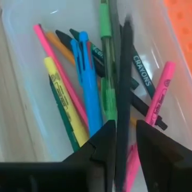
Q1. Is the gripper pointing at the black pencil at (122, 80) tightly enough, meaning within 4 cm? Reply YES or NO.
A1. YES

Q2. Range to the black pencil at (122, 80) (cm)? Digits only.
A2. 15.8

